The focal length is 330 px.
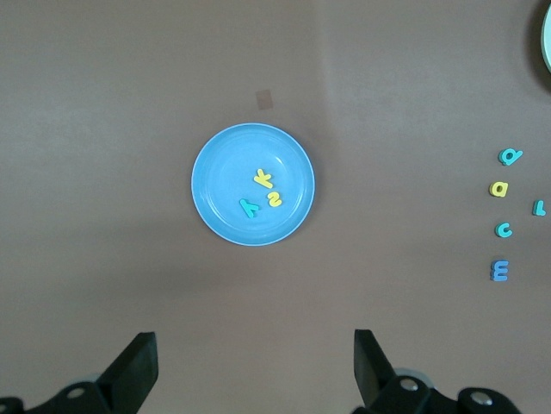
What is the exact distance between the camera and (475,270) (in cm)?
58.3

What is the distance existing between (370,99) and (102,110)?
436mm

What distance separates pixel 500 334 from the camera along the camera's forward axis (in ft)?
1.98

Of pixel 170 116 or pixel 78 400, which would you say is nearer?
pixel 78 400

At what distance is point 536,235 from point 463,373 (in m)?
0.28

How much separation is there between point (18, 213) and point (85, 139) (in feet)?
0.58

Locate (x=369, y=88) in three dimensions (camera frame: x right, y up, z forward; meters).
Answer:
(0.147, 0.196, 0.534)

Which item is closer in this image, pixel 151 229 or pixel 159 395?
pixel 151 229

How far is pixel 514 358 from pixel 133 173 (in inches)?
29.78

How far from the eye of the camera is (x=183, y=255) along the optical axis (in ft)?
1.90

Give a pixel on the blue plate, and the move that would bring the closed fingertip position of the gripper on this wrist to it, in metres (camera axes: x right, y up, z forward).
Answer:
(219, 168), offset (-0.085, 0.131, 0.382)

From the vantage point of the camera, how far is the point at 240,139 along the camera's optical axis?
1.763 feet

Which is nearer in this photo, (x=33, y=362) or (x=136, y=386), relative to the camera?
(x=136, y=386)

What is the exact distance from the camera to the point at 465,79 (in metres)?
0.53

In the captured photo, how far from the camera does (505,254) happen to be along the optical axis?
0.58 metres

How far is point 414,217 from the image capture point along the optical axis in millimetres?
569

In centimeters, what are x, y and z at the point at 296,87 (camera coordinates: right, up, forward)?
(2.9, 19.7, 53.4)

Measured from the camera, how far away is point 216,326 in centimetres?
59.9
